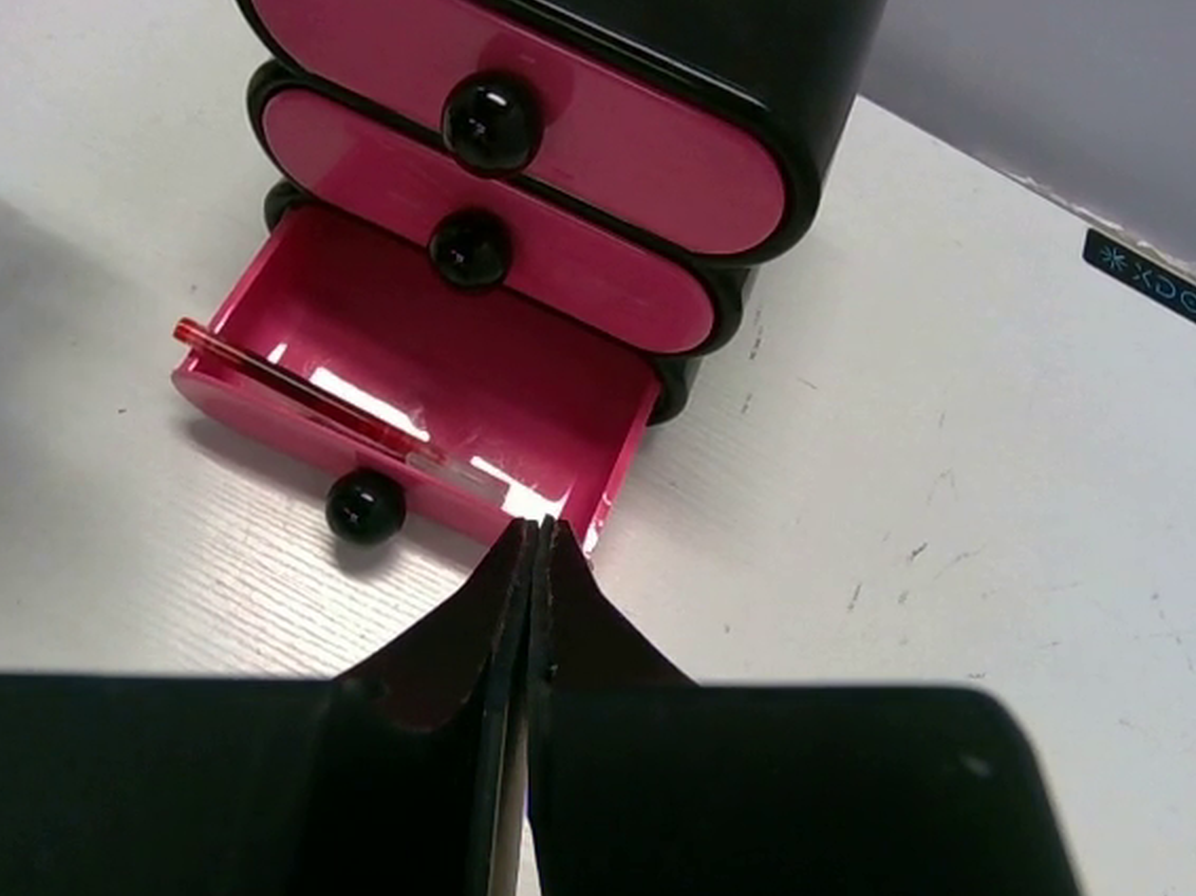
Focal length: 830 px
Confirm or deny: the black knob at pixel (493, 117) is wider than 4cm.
No.
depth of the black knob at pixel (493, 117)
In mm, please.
236
